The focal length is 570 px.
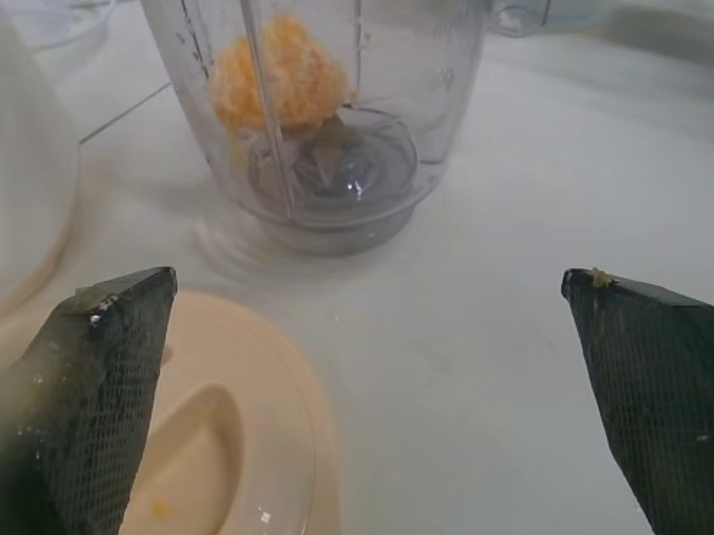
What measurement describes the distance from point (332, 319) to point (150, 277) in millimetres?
131

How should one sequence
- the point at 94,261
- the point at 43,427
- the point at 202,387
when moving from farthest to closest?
the point at 94,261 > the point at 202,387 > the point at 43,427

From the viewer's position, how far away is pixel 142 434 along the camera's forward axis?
81mm

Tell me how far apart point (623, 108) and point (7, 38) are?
0.962 ft

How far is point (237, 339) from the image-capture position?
0.19 metres

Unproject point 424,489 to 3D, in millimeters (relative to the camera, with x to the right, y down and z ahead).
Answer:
(20, 65, 170)

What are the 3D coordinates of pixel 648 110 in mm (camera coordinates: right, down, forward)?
(154, -84, 306)

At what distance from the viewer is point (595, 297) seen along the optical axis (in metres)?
0.09

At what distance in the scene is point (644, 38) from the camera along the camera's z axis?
36.2 centimetres

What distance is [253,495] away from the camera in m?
0.16

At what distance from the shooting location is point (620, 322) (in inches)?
3.42

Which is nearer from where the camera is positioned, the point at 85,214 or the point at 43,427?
the point at 43,427

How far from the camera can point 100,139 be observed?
0.979 feet

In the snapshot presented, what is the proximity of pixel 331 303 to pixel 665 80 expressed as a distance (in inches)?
9.67

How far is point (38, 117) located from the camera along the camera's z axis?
211 mm

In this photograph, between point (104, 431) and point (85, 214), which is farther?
point (85, 214)

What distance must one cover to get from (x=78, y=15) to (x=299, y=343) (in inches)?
13.96

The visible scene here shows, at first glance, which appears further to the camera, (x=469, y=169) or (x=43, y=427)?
(x=469, y=169)

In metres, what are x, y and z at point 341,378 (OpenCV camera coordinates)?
(-0.006, 0.038, 0.197)

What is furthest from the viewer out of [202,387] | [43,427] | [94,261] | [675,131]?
[675,131]

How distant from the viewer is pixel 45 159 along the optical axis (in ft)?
0.71

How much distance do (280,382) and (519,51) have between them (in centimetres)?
27.4
